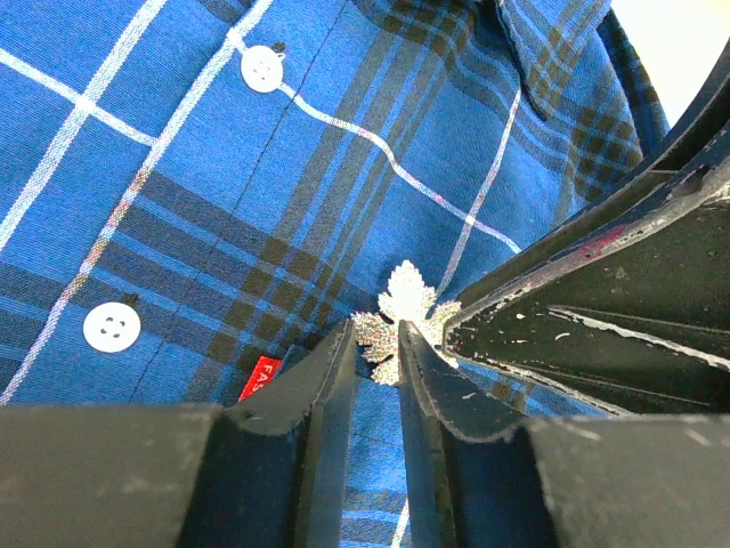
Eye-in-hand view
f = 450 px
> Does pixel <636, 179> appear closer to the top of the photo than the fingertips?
yes
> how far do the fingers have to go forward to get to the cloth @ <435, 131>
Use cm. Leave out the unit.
6.6
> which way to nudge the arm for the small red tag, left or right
left
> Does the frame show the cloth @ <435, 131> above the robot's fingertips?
yes
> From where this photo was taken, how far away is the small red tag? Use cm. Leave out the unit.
13.2
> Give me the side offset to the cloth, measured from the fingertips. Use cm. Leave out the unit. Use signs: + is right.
2.2
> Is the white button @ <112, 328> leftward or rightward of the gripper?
left
